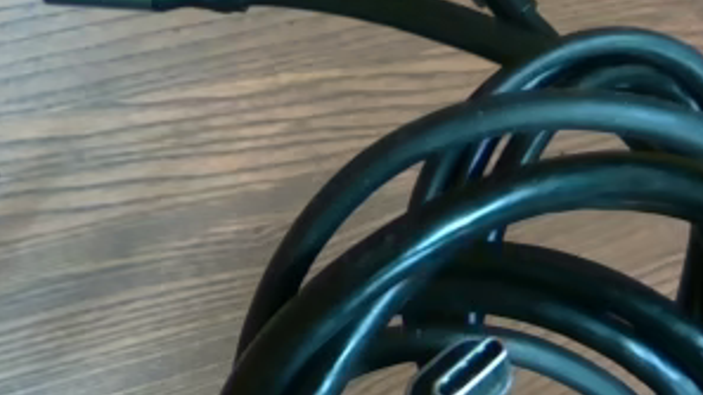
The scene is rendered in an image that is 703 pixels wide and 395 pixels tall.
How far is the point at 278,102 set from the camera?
1.267ft

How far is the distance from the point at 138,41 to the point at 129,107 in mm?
31

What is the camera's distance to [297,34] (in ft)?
1.28

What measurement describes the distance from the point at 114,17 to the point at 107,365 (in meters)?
0.16

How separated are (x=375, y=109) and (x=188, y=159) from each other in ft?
0.37

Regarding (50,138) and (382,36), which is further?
(382,36)

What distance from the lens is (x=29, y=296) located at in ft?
1.04

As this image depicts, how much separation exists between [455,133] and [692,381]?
4.4 centimetres

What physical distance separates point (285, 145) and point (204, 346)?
0.11 metres

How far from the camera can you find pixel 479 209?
0.306 feet

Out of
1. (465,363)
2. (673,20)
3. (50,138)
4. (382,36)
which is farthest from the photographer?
(673,20)

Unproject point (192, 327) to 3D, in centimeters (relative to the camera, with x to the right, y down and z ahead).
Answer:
(-7.7, 6.2, 36.3)

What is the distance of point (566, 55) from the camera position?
0.373 feet

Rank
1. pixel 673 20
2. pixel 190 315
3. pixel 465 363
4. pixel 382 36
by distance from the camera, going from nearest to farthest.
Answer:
pixel 465 363
pixel 190 315
pixel 382 36
pixel 673 20

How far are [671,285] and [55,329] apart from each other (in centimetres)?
43.3

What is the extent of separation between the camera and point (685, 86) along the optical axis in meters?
0.12

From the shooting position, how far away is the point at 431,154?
0.10 metres

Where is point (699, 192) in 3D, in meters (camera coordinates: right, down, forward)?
(0.043, -0.001, 0.104)

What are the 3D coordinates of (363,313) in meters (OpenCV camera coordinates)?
(0.001, 0.013, 0.089)

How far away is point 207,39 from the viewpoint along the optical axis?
0.36m

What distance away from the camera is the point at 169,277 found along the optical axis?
1.163 feet

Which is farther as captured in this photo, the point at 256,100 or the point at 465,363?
the point at 256,100
